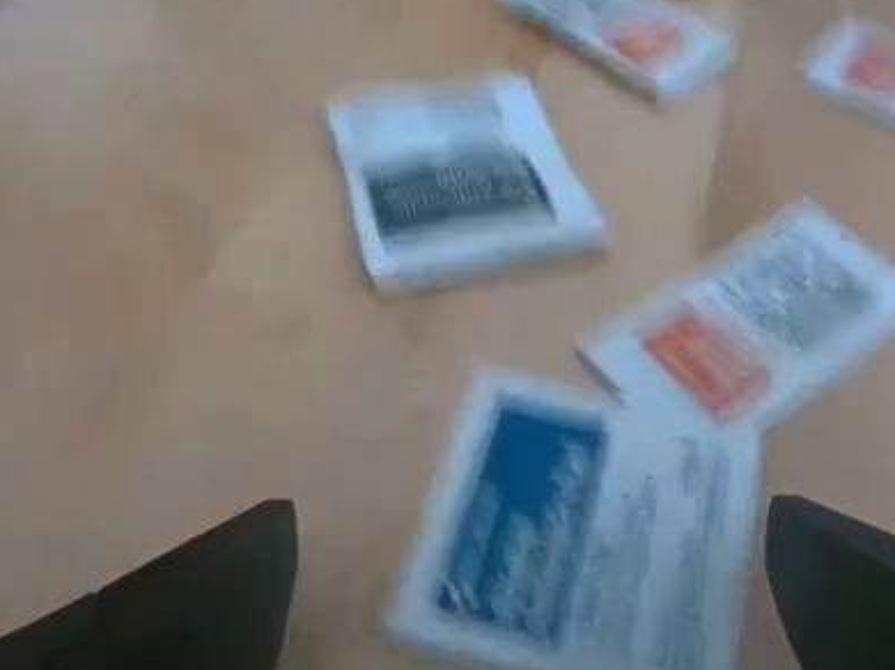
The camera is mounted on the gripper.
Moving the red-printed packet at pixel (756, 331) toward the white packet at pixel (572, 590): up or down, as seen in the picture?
Down
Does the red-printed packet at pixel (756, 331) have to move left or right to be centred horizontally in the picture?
Left
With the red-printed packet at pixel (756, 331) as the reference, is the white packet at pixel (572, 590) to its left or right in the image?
Left
